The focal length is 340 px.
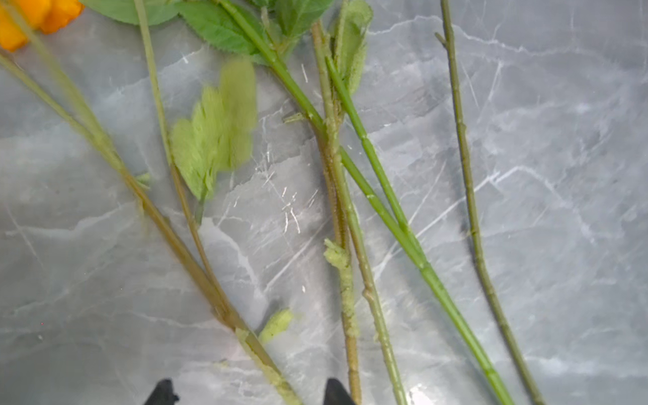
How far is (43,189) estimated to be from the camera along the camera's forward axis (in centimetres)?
14.5

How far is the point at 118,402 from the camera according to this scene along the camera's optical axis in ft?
0.452

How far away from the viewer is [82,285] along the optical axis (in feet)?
0.467

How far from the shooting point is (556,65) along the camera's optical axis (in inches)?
10.45

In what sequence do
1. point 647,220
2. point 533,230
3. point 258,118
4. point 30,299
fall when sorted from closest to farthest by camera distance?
1. point 30,299
2. point 258,118
3. point 533,230
4. point 647,220

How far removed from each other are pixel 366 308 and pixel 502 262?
8.5 cm

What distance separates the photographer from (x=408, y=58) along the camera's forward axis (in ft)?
0.759

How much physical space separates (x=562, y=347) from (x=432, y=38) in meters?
0.183

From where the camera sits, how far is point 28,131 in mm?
148

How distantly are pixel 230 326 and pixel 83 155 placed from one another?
4.44 inches

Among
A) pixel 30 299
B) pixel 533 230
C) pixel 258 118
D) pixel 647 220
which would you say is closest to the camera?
pixel 30 299

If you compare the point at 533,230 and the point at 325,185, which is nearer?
the point at 325,185

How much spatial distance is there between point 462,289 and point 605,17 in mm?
220

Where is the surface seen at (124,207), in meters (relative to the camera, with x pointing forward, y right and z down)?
(0.156, -0.103, 0.002)

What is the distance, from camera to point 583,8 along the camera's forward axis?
28.6cm

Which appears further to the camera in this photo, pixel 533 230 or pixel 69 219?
pixel 533 230

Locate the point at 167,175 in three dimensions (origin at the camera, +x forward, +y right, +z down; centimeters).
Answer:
(16.7, -8.4, -1.3)

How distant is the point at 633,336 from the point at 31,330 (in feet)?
1.043

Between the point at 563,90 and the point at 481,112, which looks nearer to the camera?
the point at 481,112

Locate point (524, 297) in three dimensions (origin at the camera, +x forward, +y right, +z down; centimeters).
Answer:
(21.6, 10.6, 4.9)

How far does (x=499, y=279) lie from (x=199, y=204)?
0.170 meters

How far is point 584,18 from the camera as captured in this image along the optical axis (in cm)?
28.3

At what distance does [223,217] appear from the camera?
0.172 metres
